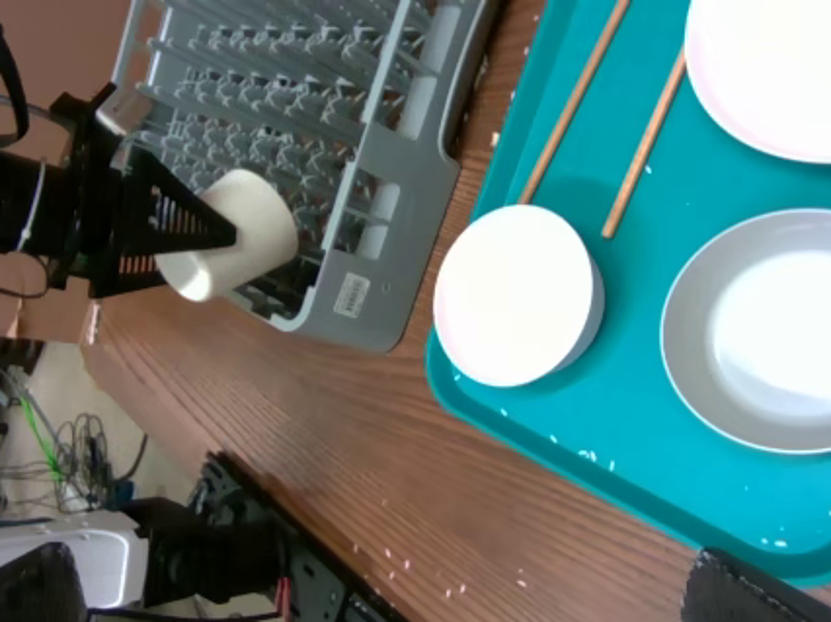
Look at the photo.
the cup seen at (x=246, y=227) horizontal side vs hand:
left
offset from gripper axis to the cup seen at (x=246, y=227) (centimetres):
9.7 to the left / 3.8 down
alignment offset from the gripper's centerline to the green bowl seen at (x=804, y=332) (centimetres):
22.7 to the right / 6.1 down
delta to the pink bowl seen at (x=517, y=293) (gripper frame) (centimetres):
9.4 to the right / 7.6 down / 34.2 forward
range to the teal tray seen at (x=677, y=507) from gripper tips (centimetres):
33.7
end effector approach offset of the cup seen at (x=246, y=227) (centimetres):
37.3
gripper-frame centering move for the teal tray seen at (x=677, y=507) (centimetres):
17.6 to the right / 17.1 down
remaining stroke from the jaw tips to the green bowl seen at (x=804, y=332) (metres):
0.240
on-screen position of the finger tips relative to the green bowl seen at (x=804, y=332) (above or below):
below
